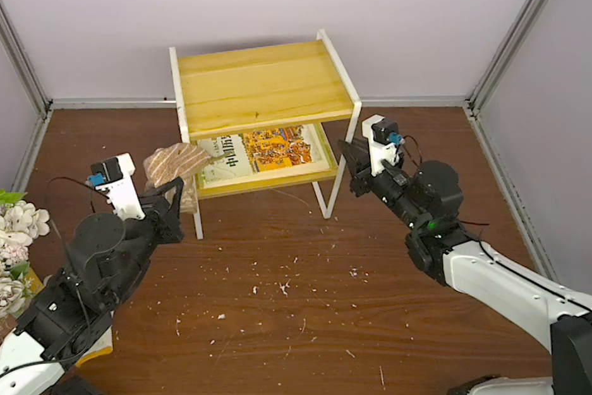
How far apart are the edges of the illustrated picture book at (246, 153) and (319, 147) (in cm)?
14.8
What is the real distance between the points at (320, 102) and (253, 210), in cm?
35.7
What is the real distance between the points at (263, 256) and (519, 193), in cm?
65.6
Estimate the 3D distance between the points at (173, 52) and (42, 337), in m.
0.508
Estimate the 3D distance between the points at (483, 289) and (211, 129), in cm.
43.4
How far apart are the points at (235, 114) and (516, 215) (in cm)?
73.6
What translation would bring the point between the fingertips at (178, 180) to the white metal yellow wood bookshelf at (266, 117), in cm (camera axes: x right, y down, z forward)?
13.9, -10.0, 4.8
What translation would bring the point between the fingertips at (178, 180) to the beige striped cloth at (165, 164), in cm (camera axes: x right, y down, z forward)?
-1.5, -2.6, -2.7
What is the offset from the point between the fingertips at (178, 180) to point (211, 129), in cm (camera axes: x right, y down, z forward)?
4.9, -7.9, 3.1
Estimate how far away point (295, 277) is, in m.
0.924
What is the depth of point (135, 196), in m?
0.613
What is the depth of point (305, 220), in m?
1.012
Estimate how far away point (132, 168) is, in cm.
62.4
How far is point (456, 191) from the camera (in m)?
0.626
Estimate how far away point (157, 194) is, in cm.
63.9
